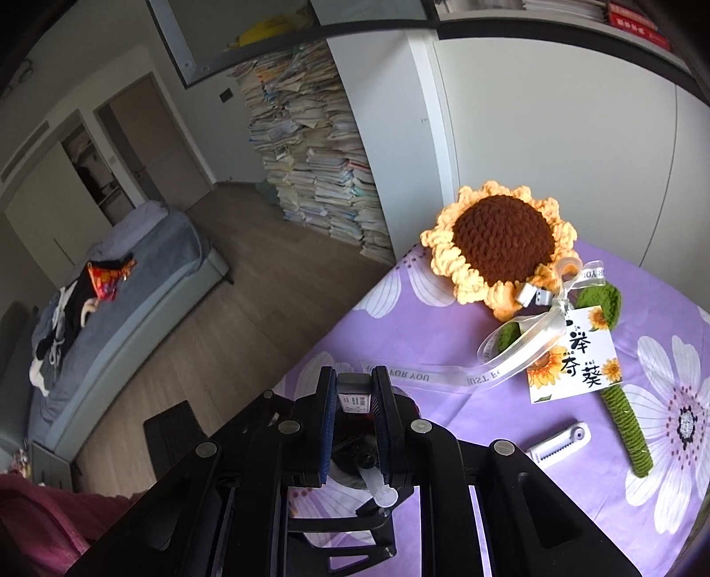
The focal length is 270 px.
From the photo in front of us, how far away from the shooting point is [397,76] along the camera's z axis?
43.2 cm

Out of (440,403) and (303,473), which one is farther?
(440,403)

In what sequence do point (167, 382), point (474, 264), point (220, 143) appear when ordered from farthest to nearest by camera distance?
point (220, 143) > point (167, 382) > point (474, 264)

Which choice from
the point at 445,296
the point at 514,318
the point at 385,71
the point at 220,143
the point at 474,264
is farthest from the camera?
the point at 220,143

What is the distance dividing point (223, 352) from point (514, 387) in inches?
45.07

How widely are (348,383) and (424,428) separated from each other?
2.07 inches

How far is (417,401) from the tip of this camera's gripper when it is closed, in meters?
0.150

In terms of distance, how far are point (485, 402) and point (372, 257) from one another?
3.337 feet

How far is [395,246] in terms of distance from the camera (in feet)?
3.048

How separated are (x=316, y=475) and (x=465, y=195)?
384 millimetres

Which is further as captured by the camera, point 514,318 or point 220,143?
point 220,143

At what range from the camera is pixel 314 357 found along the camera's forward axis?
320 millimetres

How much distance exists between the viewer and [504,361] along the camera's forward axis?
20.3 centimetres

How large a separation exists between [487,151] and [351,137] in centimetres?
45.0

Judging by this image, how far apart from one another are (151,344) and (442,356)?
57.74 inches

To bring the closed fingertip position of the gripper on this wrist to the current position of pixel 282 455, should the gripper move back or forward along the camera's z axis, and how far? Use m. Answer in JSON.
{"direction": "back", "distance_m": 0.064}

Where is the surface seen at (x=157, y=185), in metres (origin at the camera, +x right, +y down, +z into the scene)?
(-2.476, -1.498, 2.581)

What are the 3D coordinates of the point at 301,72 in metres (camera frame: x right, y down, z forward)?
(-0.172, -0.781, 0.669)

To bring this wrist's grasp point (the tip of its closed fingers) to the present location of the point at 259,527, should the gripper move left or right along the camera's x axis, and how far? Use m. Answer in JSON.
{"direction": "left", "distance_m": 0.020}

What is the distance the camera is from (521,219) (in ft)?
0.834

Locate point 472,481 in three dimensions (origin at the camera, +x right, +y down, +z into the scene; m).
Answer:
(0.035, 0.052, 0.062)

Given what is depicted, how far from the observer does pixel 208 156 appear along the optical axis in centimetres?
267.0

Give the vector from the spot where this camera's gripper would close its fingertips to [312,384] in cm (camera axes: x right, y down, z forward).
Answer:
(-4.7, 5.5, 16.8)

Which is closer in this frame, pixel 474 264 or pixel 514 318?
pixel 514 318

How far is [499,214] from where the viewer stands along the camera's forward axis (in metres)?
0.265

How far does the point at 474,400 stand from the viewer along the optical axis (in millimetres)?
233

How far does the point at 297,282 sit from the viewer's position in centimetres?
124.9
